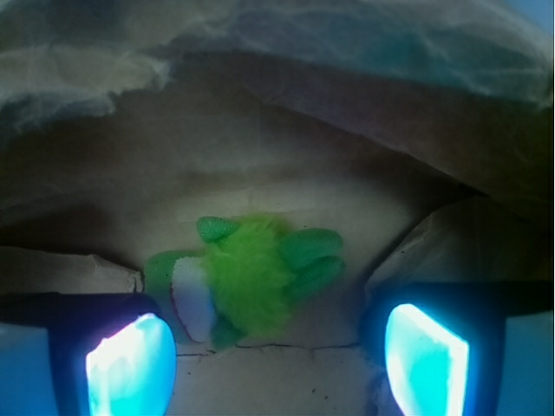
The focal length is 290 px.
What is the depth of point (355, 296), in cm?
12.5
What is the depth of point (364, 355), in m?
0.125
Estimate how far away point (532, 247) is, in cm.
10.3
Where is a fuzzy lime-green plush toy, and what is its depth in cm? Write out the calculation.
Location: (236, 289)
Edges: (145, 285), (335, 278)
Span in pixels = √((335 - 145)² + (285 - 278)²) = 190 px
Actual span ≈ 6.8 cm
Distance = focal length · actual span / span in pixels = 290 · 6.8 / 190 = 10.4 cm
